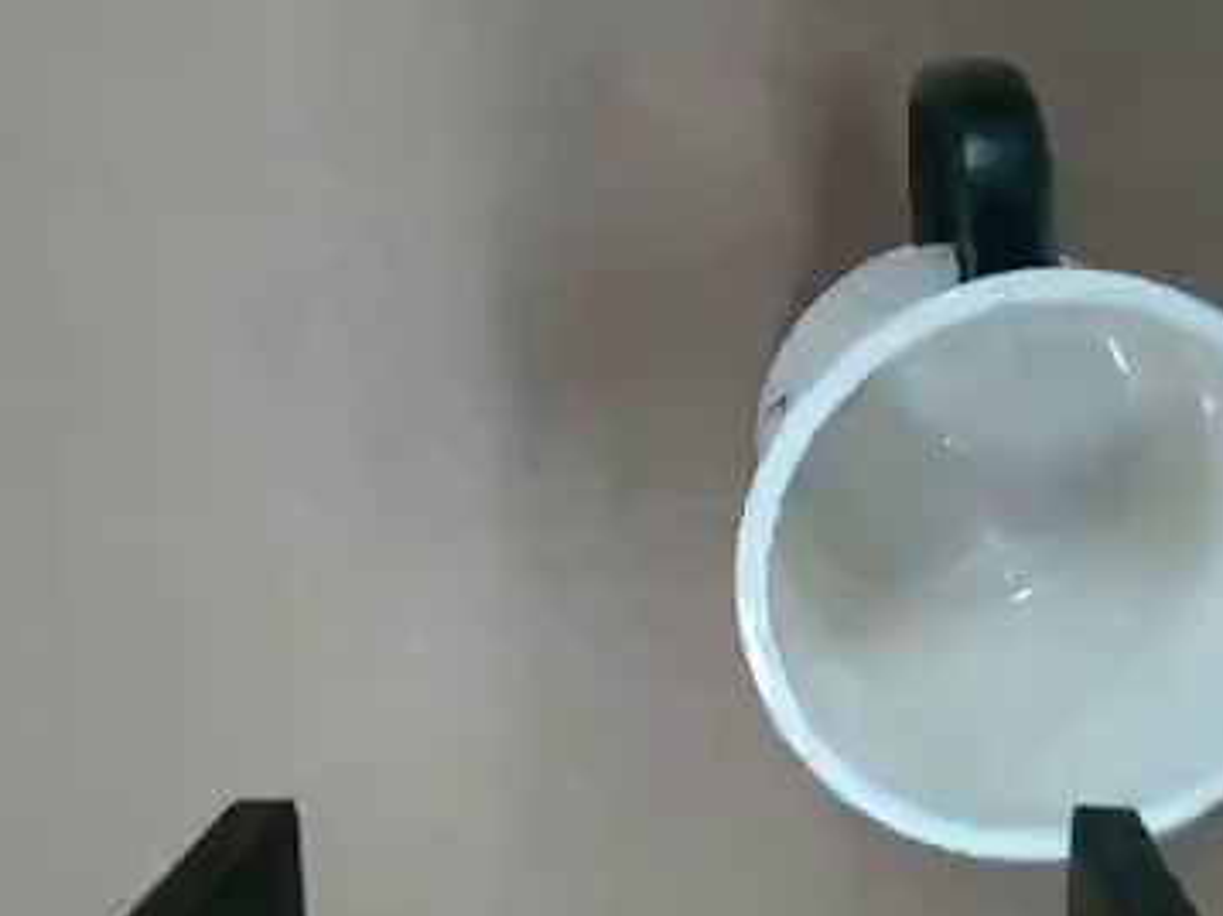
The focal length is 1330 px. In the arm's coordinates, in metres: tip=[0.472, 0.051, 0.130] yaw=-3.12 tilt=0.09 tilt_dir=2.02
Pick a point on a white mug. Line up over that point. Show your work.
White mug: pixel (1050, 534)
Going straight down, the gripper lands at: (712, 510)
Error right in the image ≈ 0.071 m
Error up in the image ≈ -0.006 m
Image right, in the arm's axes = (cos(yaw), sin(yaw)) = (cos(-3.12), sin(-3.12)) = (-1.000, -0.022)
Image up, in the arm's axes = (-sin(yaw), cos(yaw)) = (0.022, -1.000)
Move = error right × image right + error up × image up = 0.071 × (-1.000, -0.022) + (-0.006) × (0.022, -1.000) = (-0.071, 0.004) m
Goal = tip + move = (0.472, 0.051) + (-0.071, 0.004) = (0.401, 0.055) m
Length of the move = √((-0.071)² + 0.004²) = 0.071 m
Lined up already (within 0.02 m)? 0.071 ≥ 0.02, so no
